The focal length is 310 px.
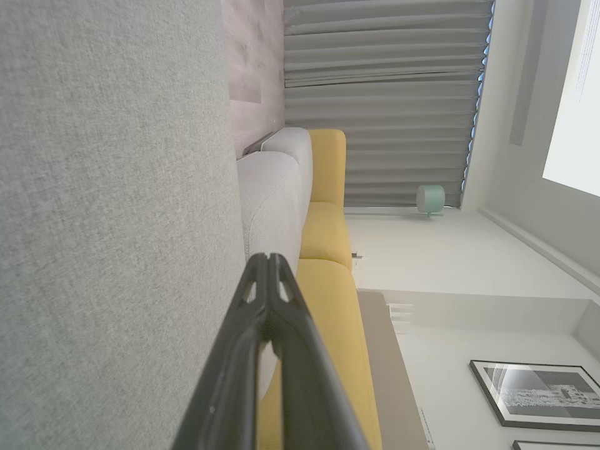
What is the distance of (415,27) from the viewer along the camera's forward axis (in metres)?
3.146

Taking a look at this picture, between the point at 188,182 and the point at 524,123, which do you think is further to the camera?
the point at 524,123

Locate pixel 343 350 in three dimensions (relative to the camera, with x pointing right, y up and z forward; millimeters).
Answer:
(156, -457, 1106)

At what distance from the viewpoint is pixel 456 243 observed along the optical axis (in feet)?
8.997

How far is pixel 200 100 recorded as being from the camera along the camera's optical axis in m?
0.274

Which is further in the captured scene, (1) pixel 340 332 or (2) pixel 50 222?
(1) pixel 340 332

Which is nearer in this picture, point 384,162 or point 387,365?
point 387,365

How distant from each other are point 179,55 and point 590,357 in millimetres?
2474

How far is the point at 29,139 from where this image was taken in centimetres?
11.0

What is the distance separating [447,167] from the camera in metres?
3.568

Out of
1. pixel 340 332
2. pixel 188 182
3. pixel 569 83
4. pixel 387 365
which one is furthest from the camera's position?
pixel 569 83

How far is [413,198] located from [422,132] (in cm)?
72.8

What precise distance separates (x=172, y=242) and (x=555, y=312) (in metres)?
2.428

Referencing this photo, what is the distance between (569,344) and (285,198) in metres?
2.032

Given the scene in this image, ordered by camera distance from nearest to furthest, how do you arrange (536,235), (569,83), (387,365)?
(387,365), (569,83), (536,235)

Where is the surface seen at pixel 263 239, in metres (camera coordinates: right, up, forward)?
(-0.087, -0.035, 0.714)

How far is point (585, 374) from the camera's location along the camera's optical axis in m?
1.622

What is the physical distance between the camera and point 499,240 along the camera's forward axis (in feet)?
9.123

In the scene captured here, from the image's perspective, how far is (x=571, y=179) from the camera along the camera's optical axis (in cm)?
232.0

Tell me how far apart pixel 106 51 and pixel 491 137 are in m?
3.858

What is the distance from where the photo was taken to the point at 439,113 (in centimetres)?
338.9

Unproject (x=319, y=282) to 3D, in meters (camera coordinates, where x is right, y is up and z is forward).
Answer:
(0.097, -0.294, 1.556)

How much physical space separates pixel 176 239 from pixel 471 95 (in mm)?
3820
